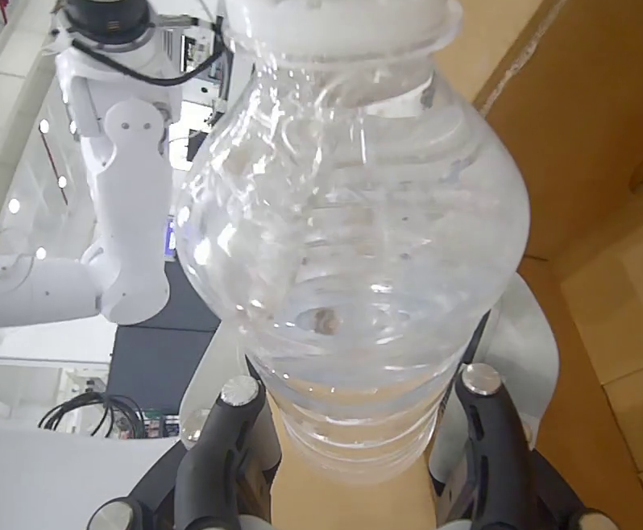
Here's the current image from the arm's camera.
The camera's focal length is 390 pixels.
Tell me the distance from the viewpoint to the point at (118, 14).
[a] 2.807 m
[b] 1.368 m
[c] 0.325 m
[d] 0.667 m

c

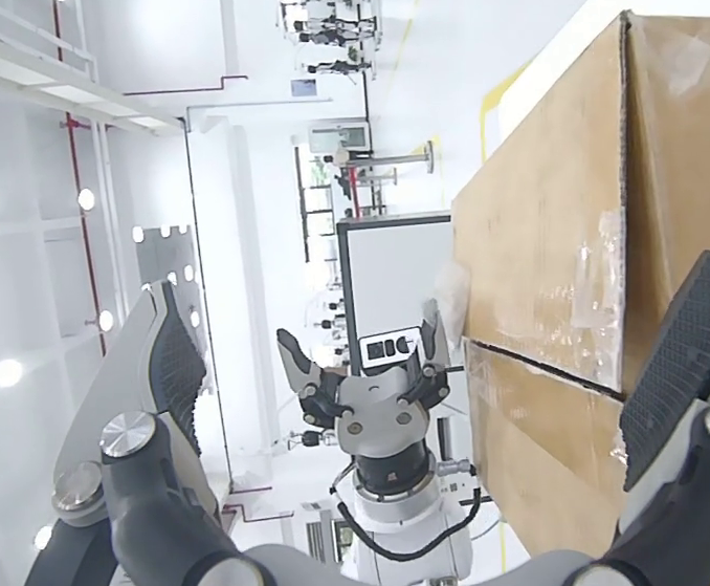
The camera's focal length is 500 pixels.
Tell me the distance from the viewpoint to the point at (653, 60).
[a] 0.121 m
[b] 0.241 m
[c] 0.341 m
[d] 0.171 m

a

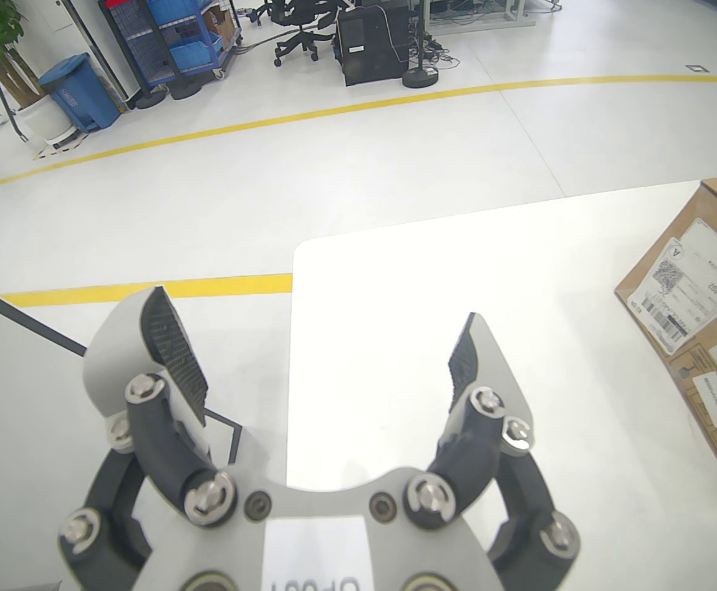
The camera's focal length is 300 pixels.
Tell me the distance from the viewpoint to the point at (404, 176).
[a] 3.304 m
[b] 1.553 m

b

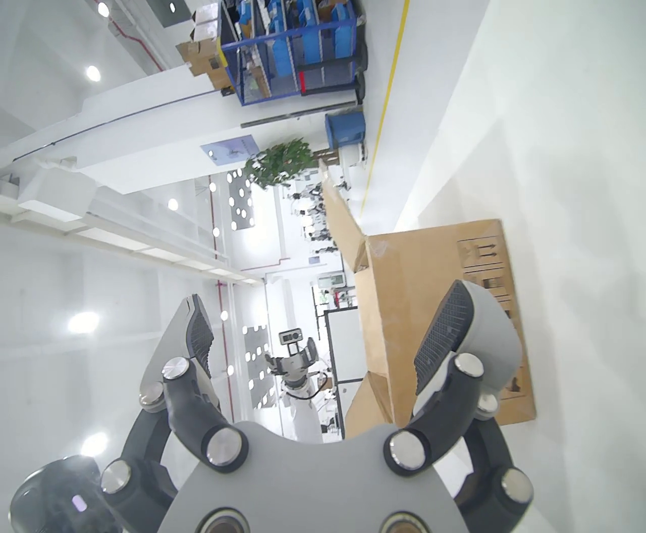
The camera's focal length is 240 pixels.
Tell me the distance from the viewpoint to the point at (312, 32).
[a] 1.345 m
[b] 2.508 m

b

